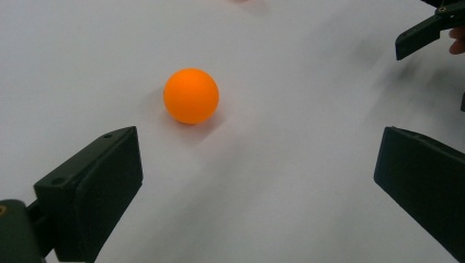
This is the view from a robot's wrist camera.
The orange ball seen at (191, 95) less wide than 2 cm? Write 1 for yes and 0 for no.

0

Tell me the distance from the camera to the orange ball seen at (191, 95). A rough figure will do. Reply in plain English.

It's roughly 16 cm from the lens.

